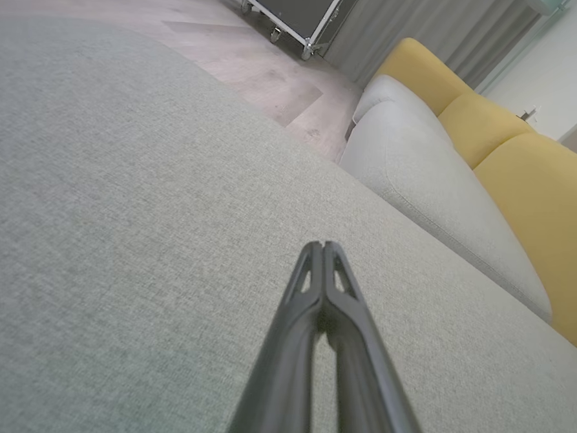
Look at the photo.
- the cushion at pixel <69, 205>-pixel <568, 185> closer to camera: the cushion at pixel <69, 205>
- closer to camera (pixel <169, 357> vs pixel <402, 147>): pixel <169, 357>
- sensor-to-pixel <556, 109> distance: 170.2 centimeters
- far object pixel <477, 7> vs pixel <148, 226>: pixel <477, 7>
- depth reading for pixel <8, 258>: 13.2 centimeters
